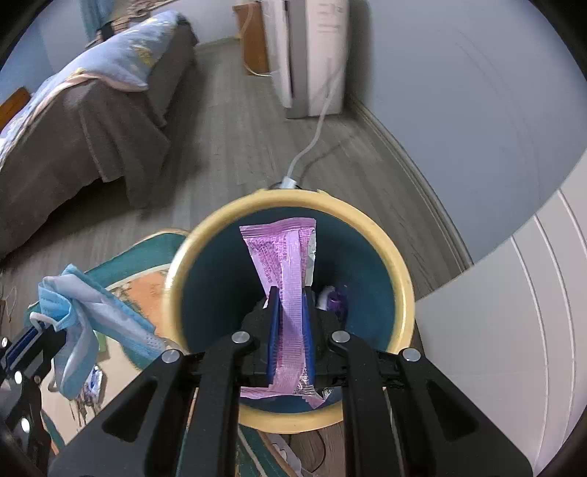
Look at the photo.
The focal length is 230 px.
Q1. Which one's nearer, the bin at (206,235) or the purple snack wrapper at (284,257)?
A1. purple snack wrapper

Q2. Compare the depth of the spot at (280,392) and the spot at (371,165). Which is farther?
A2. spot at (371,165)

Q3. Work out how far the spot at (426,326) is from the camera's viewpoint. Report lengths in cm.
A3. 36.9

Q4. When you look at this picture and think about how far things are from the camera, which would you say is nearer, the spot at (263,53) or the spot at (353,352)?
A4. spot at (353,352)

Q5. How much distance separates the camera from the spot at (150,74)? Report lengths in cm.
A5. 56.3

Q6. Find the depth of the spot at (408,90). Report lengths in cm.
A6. 44.2

